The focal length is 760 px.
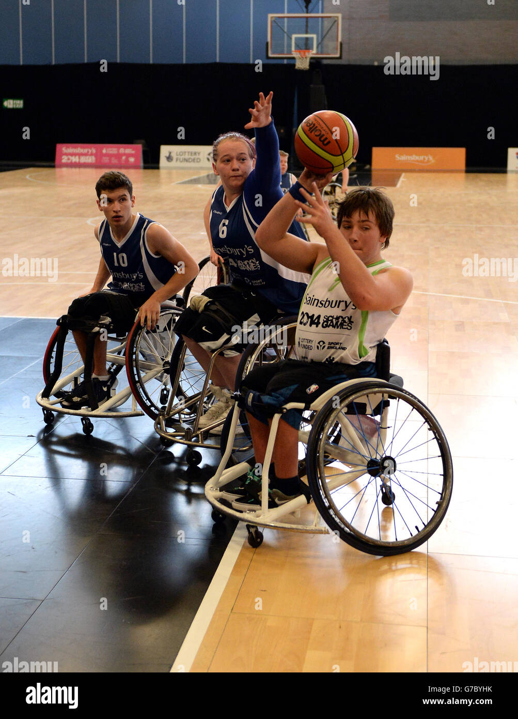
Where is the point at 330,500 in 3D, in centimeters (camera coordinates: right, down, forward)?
(21, 42, 227)

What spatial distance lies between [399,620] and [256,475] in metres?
0.69

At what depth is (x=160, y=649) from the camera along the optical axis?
2.00 meters

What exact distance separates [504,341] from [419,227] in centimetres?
548

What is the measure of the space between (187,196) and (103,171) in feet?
18.3

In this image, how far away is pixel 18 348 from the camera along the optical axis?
4.68 m

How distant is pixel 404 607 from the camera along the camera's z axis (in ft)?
7.17

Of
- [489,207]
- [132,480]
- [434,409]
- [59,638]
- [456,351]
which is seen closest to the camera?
[59,638]

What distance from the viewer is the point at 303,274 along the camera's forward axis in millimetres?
3139

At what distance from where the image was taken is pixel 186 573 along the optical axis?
237 centimetres

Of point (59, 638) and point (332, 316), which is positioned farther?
point (332, 316)

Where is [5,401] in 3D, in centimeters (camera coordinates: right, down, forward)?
(-128, 21, 381)

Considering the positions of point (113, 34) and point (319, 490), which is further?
point (113, 34)

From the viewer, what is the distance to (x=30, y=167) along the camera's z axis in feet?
63.0

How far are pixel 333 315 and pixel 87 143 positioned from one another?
19568 millimetres

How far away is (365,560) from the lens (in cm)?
244

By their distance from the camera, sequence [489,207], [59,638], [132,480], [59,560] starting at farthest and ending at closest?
1. [489,207]
2. [132,480]
3. [59,560]
4. [59,638]

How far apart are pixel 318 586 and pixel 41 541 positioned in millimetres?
955

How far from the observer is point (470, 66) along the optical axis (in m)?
18.5

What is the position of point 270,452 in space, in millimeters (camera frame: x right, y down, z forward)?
(35, 291, 2369)

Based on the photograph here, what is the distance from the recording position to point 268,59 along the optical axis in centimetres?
1905

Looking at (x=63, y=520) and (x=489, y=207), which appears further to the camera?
(x=489, y=207)

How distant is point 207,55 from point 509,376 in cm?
1759
